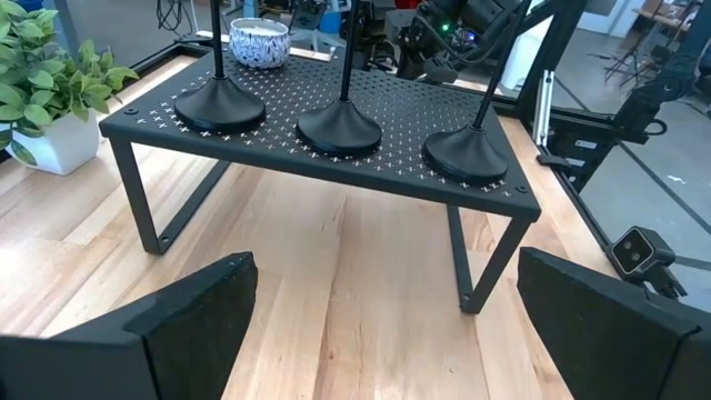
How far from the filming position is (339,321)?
31.6 centimetres

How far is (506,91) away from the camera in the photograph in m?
0.792

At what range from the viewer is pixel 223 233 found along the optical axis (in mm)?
372

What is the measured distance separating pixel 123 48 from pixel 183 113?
3.026m

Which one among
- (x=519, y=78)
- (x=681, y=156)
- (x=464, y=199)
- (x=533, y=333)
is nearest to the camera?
(x=464, y=199)

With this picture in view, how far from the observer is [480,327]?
1.105ft

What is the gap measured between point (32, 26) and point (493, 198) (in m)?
0.420

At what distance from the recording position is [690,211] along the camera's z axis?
87.51 inches

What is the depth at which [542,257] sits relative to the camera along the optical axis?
96 millimetres

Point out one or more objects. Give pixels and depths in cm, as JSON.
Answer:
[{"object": "white bowl", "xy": [259, 43], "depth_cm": 35.5}]

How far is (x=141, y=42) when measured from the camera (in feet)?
8.919

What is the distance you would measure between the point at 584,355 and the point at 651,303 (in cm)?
1.9

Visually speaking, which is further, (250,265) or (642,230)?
(642,230)

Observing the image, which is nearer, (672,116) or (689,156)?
(689,156)

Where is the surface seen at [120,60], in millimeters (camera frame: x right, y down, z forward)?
(-1623, -973, 2427)

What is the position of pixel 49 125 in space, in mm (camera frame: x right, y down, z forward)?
(-287, -73, 330)

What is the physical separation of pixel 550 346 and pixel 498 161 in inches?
8.28

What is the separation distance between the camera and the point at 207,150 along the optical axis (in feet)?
0.844
